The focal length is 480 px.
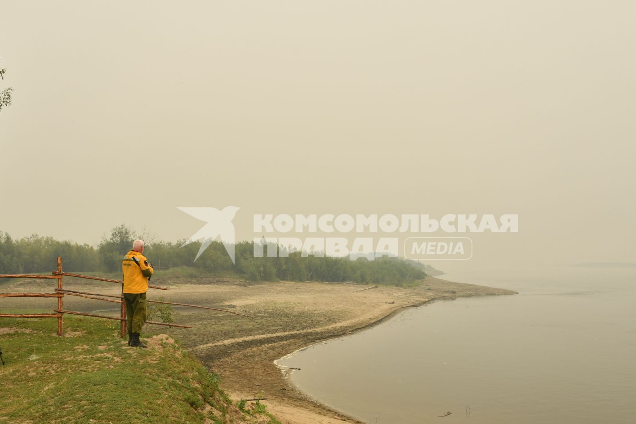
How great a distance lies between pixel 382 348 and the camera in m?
25.1

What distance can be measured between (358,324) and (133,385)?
24.3m

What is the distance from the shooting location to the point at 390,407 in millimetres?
15301

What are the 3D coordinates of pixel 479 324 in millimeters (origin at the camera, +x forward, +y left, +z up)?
(36477, -12741, -8868)

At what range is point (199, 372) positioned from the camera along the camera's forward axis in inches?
372

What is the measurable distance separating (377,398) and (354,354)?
22.2ft

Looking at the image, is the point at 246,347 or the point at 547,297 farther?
the point at 547,297

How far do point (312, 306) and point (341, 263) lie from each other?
99.1 ft

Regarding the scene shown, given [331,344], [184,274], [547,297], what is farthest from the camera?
[547,297]

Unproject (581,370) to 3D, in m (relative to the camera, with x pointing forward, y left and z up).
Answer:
(21.73, -12.57, -7.55)

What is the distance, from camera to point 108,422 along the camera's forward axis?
21.9 feet

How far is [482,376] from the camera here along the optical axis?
20.1 metres

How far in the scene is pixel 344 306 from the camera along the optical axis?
3855 cm

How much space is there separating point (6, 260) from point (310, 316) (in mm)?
35018

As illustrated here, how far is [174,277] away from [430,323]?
28440mm

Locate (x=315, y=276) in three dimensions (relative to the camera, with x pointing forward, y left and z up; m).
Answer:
(63.89, 0.25, -8.69)

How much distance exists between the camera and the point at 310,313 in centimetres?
3344

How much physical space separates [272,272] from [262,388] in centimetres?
4249

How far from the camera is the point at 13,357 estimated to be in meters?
9.97

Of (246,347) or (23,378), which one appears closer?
(23,378)

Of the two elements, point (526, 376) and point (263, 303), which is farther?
point (263, 303)

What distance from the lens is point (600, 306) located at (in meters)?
53.2

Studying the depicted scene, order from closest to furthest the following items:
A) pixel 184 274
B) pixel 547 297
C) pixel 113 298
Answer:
pixel 113 298 → pixel 184 274 → pixel 547 297
